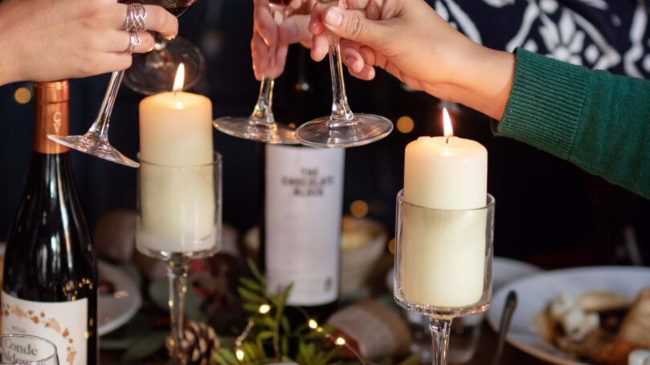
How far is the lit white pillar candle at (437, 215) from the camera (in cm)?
114.2
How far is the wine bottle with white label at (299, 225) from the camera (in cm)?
160.5
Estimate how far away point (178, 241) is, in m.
1.403
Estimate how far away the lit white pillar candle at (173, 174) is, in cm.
140.1
